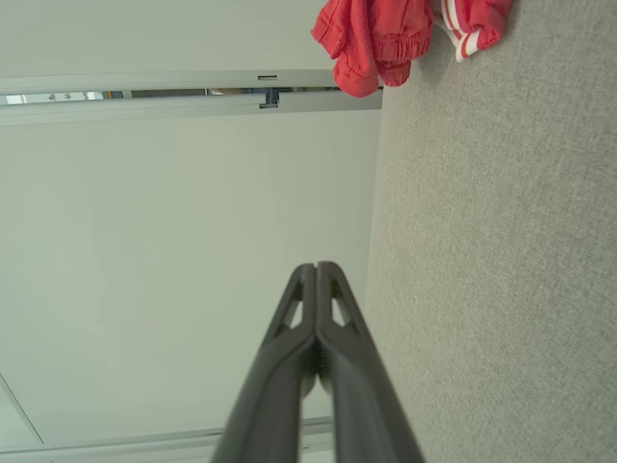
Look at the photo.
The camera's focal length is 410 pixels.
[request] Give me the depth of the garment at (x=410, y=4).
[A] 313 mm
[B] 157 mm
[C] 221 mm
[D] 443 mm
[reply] C
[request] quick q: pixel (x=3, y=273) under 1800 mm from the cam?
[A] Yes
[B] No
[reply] A
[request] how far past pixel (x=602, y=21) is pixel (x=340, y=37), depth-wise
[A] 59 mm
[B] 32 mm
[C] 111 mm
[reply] C
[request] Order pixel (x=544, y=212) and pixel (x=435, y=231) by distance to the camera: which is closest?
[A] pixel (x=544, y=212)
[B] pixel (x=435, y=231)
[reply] A
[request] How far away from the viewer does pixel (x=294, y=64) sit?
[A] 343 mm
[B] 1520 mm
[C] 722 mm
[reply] C
